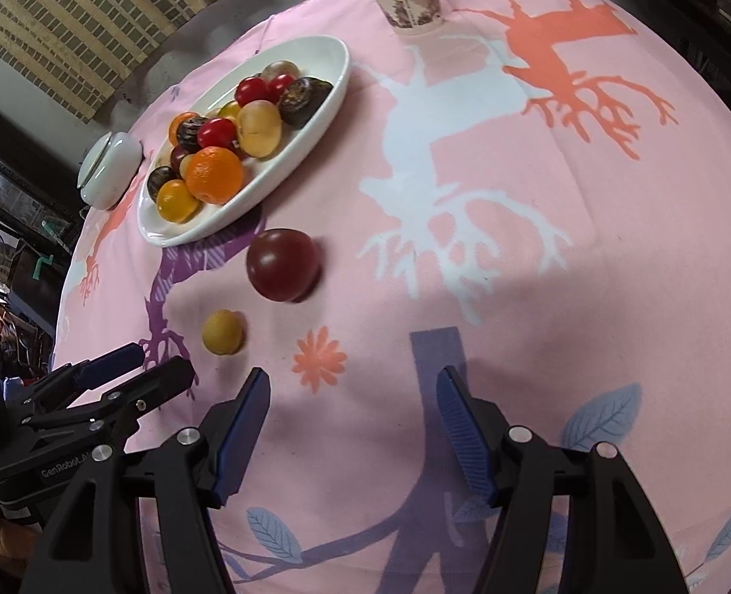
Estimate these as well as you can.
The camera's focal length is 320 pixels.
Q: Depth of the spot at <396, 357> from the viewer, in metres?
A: 0.149 m or so.
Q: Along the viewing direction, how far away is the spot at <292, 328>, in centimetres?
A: Close to 17.8 cm.
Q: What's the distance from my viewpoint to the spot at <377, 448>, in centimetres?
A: Somewhere near 13.9 cm.
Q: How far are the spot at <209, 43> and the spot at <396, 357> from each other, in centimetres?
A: Roughly 112.1 cm.
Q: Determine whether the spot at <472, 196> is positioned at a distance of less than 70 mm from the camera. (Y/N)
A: N.
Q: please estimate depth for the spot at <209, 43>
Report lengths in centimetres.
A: It's 68.2 cm away.
